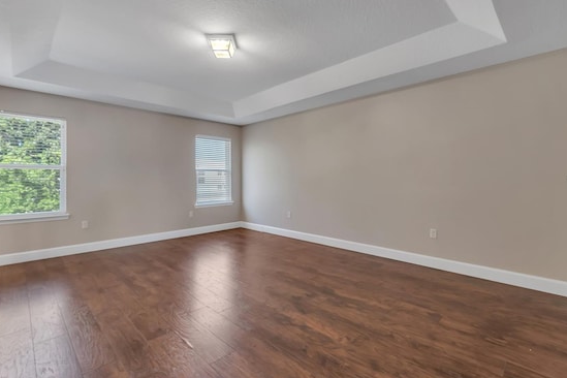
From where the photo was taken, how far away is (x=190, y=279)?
3161 millimetres

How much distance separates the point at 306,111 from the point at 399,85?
1781 mm

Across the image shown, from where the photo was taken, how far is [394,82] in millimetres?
3559

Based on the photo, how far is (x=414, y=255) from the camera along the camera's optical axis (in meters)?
3.80

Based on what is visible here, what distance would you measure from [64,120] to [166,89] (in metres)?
1.59

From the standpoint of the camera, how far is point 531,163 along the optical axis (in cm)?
296

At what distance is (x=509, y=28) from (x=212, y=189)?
207 inches

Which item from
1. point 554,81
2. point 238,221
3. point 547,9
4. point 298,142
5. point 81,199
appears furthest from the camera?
point 238,221

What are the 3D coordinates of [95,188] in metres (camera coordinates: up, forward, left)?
(0.01, 4.29, 3.08)

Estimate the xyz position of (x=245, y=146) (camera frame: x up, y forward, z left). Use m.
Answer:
(1.03, 6.33, 0.92)

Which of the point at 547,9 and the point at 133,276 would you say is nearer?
the point at 547,9

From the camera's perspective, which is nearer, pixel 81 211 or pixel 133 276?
pixel 133 276

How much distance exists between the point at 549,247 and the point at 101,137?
6.09 m

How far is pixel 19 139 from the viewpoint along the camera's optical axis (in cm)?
364

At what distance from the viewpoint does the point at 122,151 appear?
14.9 ft

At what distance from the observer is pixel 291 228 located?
17.7 ft

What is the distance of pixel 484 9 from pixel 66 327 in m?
4.22

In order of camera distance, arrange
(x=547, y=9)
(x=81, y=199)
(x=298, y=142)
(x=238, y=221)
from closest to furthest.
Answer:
(x=547, y=9), (x=81, y=199), (x=298, y=142), (x=238, y=221)

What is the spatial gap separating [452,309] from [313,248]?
2.33m

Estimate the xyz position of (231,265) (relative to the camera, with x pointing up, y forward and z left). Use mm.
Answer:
(-1030, 3653, 703)

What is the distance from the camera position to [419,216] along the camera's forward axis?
376cm

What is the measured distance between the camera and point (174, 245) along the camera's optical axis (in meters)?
4.70

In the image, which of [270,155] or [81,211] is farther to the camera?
[270,155]
